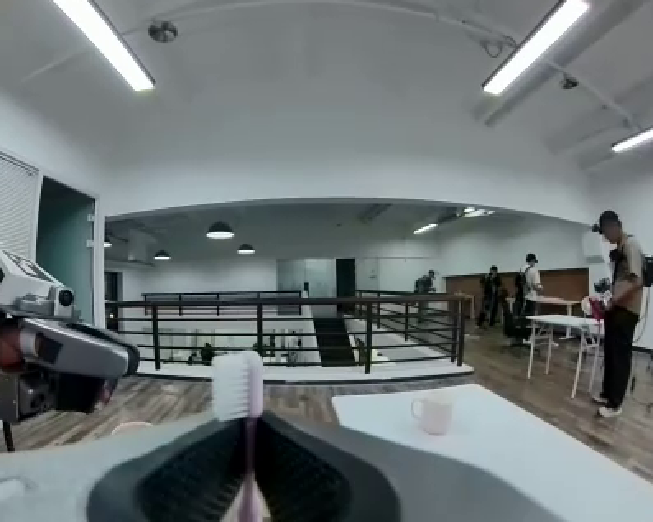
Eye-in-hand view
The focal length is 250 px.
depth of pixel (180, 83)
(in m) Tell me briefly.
The camera is separated from pixel (180, 83) by 2.545 meters.
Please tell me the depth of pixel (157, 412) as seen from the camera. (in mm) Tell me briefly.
The depth of pixel (157, 412) is 1585 millimeters.
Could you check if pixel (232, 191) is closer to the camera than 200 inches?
yes
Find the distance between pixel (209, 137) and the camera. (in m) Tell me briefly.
The estimated depth of pixel (209, 137) from the camera is 2.676 meters.
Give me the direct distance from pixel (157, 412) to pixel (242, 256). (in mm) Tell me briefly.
Pixel (157, 412) and pixel (242, 256) sit about 5741 millimeters from each other.
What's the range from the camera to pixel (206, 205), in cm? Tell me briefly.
The depth of pixel (206, 205) is 265.1 centimeters.
